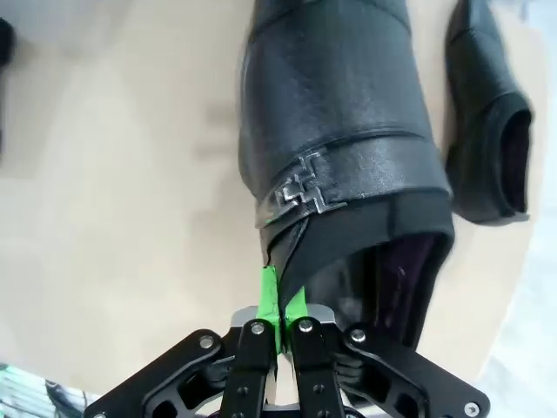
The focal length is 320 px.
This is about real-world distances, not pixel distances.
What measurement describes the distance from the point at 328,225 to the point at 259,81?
0.072 meters

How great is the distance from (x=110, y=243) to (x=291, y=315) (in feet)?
0.833

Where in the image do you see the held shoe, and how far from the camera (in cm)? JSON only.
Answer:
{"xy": [340, 148], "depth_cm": 10.9}

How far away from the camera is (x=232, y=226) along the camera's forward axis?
30.5 centimetres

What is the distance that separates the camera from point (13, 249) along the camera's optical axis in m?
0.281

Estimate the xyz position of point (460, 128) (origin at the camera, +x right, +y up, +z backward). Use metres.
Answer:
(0.187, 0.093, -0.279)

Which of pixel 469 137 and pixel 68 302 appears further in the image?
pixel 68 302

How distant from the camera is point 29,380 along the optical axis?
1.544ft

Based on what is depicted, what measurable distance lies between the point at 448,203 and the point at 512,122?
0.224m

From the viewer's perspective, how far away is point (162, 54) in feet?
0.855

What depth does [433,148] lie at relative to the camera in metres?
0.114

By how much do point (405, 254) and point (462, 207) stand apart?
0.211m

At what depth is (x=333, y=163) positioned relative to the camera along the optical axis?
0.357 ft

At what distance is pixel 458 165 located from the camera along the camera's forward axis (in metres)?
0.280

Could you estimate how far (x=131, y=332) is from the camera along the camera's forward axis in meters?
0.319

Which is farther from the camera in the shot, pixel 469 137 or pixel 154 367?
pixel 469 137

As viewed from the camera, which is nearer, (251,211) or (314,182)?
(314,182)

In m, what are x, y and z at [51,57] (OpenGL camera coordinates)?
(-0.243, 0.173, -0.242)
